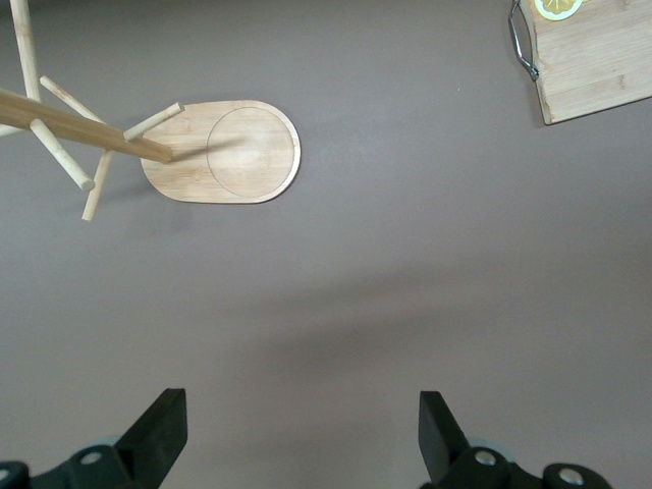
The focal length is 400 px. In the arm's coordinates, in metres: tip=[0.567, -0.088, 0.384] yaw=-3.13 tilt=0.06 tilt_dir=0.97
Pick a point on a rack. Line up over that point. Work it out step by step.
Rack: at (229, 153)
Spot straight below the gripper: (331, 255)
Gap right in the picture ≈ -0.134 m
Gap up in the picture ≈ 0.141 m
Picture right, in the arm's axes = (cos(yaw), sin(yaw)) = (cos(-3.13), sin(-3.13)) = (-1.000, -0.012)
Picture up, in the arm's axes = (-sin(yaw), cos(yaw)) = (0.012, -1.000)
Move = gap right × picture right + gap up × picture up = -0.134 × (-1.000, -0.012) + 0.141 × (0.012, -1.000) = (0.136, -0.139) m
New position = tip + move = (0.567, -0.088) + (0.136, -0.139) = (0.703, -0.227) m
Distance to move = √(0.136² + (-0.139)²) = 0.194 m
Lined up before moving (within 0.02 m)? 0.194 ≥ 0.02, so no
